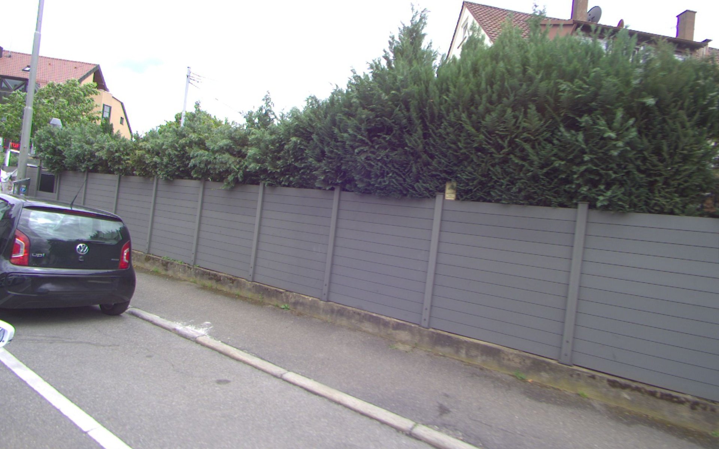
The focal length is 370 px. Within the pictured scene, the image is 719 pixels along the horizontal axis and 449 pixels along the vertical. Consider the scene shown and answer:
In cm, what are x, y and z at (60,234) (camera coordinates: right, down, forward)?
(-432, -1, 532)

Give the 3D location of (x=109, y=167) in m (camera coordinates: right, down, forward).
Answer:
(-6.85, -1.76, 10.07)

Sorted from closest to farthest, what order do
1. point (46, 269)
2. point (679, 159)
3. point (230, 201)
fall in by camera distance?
point (679, 159)
point (46, 269)
point (230, 201)

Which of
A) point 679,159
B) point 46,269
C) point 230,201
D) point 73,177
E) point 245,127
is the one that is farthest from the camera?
point 73,177

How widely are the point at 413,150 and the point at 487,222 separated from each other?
1.41 metres

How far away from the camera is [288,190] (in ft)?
22.4

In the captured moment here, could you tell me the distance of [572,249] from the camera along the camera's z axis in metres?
4.48

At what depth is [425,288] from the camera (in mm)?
5351

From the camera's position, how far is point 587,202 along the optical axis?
4370mm

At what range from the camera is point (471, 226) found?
5.10 meters

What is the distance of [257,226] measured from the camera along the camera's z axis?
7096 millimetres

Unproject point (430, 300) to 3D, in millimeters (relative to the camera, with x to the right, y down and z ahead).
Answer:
(999, 906, 5300)

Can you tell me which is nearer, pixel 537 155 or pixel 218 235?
pixel 537 155

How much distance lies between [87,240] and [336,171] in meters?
3.59

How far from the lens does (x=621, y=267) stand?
13.8ft

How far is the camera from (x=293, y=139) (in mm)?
6255

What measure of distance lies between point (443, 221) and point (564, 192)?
1.55 meters

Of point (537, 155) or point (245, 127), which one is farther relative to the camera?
point (245, 127)

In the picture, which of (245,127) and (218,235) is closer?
(218,235)

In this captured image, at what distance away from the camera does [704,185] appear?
396 cm

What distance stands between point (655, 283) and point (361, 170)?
155 inches

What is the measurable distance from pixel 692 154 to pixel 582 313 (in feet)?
6.49

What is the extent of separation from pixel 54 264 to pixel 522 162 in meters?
5.75
